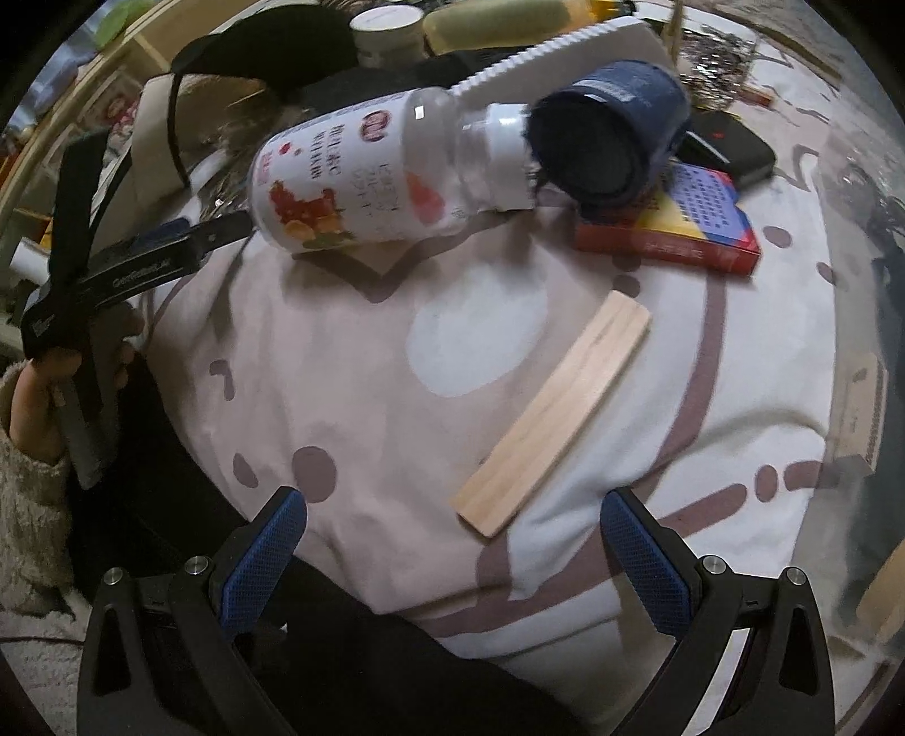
> Toward the pale wooden slat, does the navy jar need to move up or down in the image? Return JSON.
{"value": "down"}
> For horizontal centring in the photo, must the navy jar travel left or right? Return JSON.
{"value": "left"}
> Is the pale wooden slat narrow enough to fit between gripper fingers that open to 8 mm? Return JSON.
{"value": false}
